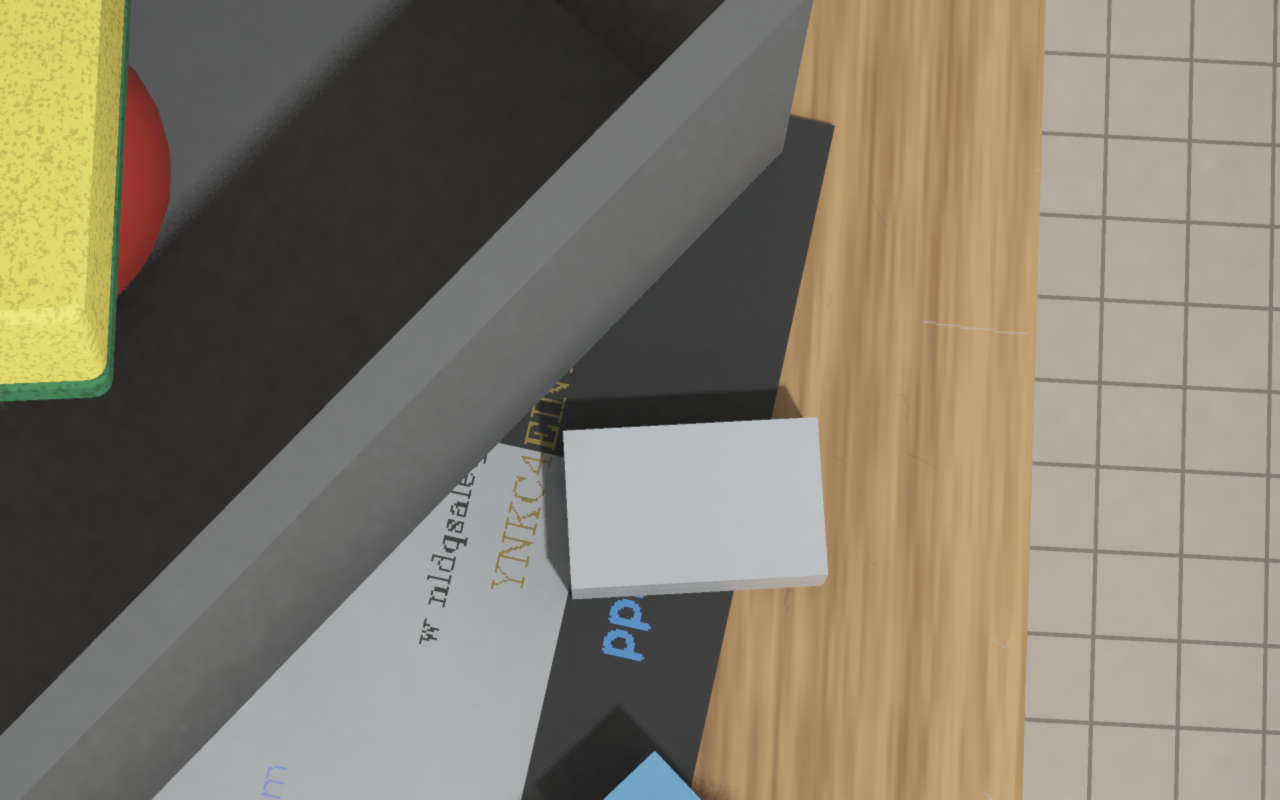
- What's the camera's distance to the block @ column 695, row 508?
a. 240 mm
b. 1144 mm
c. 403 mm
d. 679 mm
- d. 679 mm
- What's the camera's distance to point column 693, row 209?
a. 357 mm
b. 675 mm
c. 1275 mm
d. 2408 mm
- b. 675 mm
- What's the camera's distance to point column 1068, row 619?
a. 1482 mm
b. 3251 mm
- a. 1482 mm
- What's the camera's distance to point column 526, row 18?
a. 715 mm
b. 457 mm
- a. 715 mm
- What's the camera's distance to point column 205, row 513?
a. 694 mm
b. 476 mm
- a. 694 mm
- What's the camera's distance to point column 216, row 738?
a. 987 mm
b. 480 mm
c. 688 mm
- c. 688 mm
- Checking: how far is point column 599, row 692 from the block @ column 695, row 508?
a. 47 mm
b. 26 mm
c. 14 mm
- a. 47 mm
